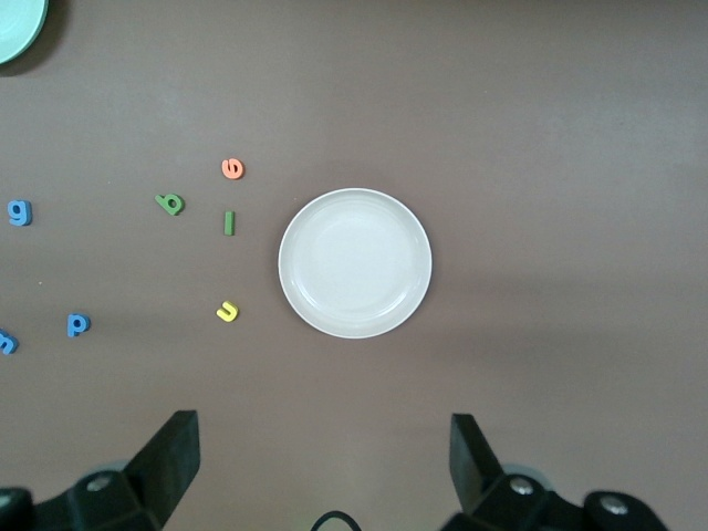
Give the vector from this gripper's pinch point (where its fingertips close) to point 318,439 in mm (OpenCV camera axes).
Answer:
(-47, 196, 468)

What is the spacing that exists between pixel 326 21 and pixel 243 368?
18.57 inches

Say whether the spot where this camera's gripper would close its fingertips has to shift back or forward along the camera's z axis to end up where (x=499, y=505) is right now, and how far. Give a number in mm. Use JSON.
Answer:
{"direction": "back", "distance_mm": 66}

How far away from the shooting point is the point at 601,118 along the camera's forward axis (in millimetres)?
542

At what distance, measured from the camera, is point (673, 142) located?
54.8 centimetres

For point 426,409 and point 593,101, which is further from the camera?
point 426,409

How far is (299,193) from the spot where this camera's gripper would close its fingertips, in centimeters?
43.2

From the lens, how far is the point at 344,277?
0.58 meters

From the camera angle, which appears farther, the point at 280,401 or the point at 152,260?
the point at 280,401

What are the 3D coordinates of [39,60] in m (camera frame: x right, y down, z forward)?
(-0.396, -0.258, 0.529)

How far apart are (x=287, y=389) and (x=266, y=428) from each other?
0.07 m

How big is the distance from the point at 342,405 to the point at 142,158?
1.422 feet

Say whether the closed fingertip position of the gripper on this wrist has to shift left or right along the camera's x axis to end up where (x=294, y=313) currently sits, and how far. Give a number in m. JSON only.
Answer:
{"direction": "left", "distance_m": 0.075}

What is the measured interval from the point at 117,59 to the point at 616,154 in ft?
2.12

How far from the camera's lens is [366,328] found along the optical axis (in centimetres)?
58.1

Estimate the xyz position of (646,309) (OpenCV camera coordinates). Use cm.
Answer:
(40.4, 5.9, 59.2)

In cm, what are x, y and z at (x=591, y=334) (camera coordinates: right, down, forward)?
(33.1, 9.5, 59.9)

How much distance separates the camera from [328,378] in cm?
61.3

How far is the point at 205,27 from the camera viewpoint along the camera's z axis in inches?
20.50

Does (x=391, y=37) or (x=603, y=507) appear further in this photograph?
(x=391, y=37)

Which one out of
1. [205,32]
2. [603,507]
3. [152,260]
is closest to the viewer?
[603,507]

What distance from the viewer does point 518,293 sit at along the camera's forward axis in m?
0.59

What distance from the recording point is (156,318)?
595mm

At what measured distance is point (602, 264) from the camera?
58.0 centimetres

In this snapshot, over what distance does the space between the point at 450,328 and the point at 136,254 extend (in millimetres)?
442

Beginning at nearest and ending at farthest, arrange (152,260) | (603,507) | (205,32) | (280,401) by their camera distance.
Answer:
1. (603,507)
2. (205,32)
3. (152,260)
4. (280,401)

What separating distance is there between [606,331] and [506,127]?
12.52 inches
